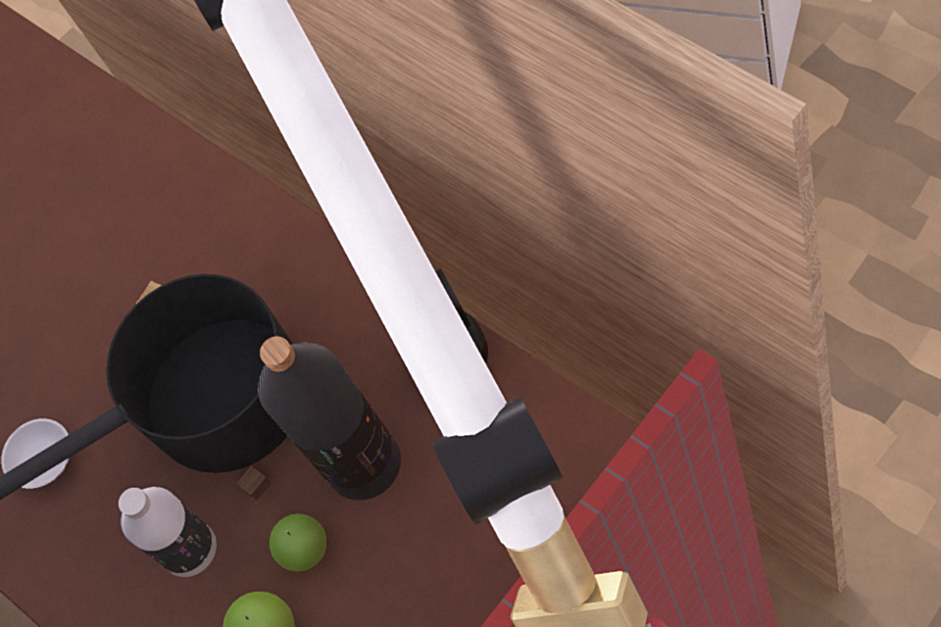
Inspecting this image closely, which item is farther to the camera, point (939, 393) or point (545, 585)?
point (939, 393)

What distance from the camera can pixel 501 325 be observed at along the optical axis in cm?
262.5

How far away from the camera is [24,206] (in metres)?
2.18

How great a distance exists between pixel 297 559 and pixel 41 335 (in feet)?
1.58

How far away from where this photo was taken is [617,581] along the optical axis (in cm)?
139.6

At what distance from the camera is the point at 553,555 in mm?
1361

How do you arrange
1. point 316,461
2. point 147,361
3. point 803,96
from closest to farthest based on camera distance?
point 316,461 < point 147,361 < point 803,96

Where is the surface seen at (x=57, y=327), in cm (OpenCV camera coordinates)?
(-50.3, 1.7, 208.6)

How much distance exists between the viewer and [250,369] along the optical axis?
6.550 ft

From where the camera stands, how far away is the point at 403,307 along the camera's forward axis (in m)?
1.35

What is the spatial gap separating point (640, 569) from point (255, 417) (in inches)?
18.54

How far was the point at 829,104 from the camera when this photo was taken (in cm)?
292.8

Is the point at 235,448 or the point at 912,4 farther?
the point at 912,4

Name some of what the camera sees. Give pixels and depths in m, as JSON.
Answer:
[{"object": "block", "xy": [254, 483], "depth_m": 1.915}]

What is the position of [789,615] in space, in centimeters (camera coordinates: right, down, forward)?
(47.9, 45.4, 257.0)

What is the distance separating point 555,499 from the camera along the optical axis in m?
1.36

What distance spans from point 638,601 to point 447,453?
224 mm

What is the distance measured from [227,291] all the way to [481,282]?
605 mm
